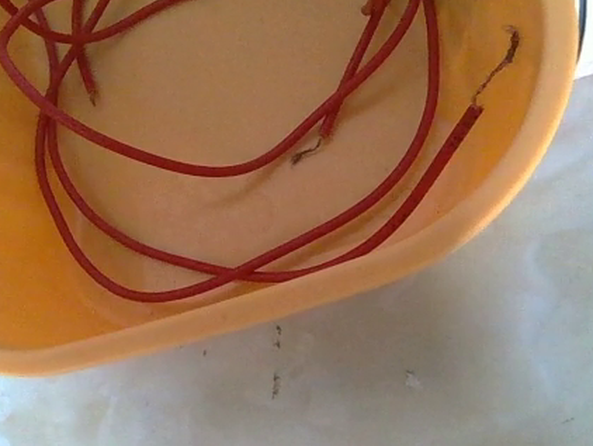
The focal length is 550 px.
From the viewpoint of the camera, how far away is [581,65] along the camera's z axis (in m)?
0.140

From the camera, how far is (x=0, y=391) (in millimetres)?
185

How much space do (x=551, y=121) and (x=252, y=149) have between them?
101 mm

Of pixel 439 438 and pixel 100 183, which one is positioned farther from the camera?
pixel 100 183

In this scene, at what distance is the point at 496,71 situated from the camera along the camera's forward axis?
0.123 meters

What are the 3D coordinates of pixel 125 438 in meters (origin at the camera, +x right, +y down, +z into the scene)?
(-0.055, 0.069, 0.170)

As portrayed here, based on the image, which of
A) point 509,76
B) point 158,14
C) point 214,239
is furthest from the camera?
point 158,14

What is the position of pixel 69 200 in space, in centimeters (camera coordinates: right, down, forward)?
(-7.9, -0.8, 19.0)

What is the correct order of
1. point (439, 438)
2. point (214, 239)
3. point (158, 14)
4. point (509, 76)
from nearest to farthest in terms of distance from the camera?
point (509, 76) < point (439, 438) < point (214, 239) < point (158, 14)

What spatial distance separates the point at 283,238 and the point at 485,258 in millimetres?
59

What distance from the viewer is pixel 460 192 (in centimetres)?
11.4

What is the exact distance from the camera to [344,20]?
0.185 m

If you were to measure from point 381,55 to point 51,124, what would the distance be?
0.387 feet

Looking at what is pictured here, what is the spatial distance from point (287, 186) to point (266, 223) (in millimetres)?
13

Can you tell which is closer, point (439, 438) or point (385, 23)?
point (439, 438)

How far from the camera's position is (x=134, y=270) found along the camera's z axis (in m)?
0.179

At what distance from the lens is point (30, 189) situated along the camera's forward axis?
0.604 ft

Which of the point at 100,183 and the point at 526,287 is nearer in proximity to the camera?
the point at 526,287

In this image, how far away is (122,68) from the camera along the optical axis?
202mm

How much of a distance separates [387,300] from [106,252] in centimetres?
9.4

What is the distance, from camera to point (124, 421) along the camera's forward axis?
0.564ft

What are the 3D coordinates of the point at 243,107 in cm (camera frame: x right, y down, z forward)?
(-1.8, -3.8, 18.6)

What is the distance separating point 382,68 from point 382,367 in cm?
9.1
